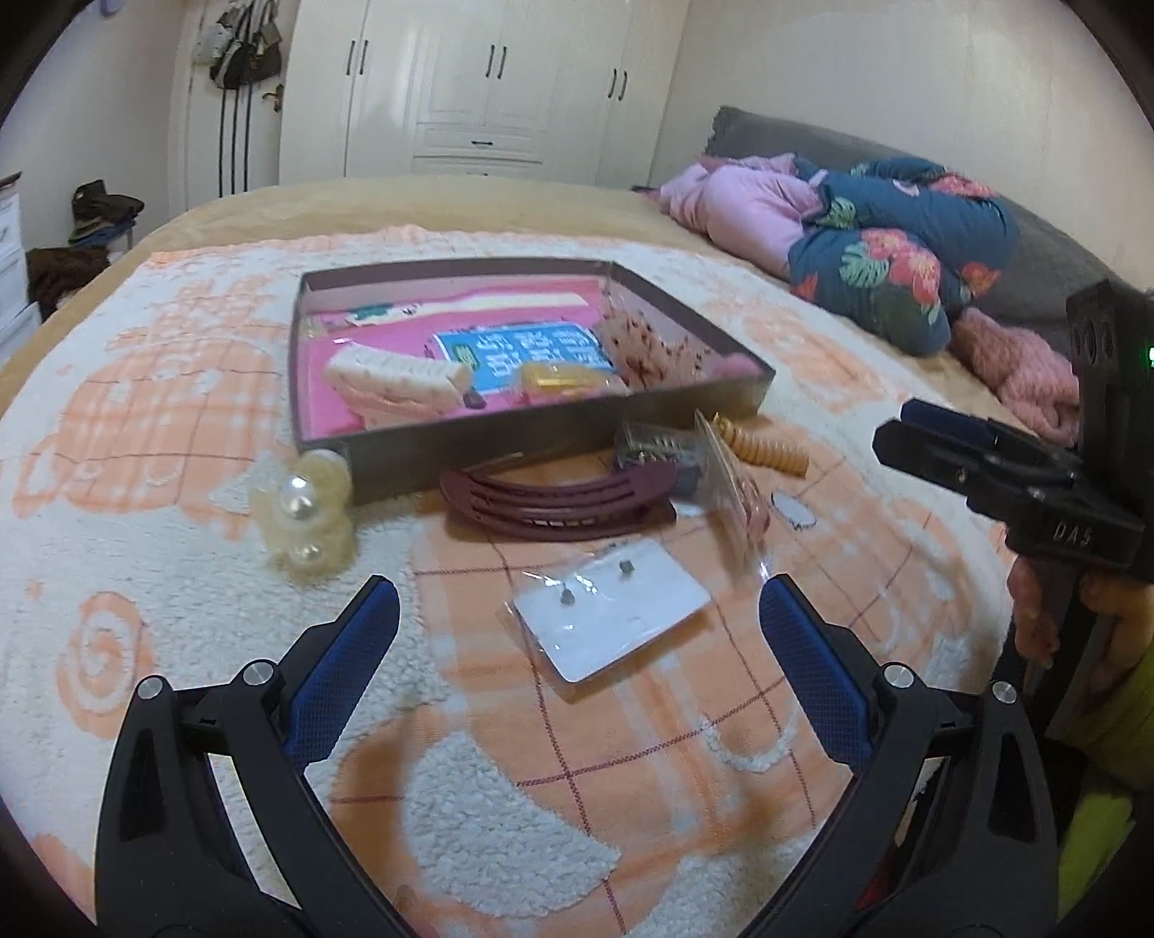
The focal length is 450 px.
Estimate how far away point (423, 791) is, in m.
0.096
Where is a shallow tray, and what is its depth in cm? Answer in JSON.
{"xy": [504, 432], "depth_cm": 19.8}
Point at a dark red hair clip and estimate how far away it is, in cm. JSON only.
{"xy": [556, 497], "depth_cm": 19.8}
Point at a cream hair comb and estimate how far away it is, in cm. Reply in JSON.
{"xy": [396, 375], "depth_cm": 19.7}
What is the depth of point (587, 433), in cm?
22.7
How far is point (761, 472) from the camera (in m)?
0.255
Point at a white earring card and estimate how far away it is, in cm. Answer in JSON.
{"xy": [613, 621], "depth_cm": 14.7}
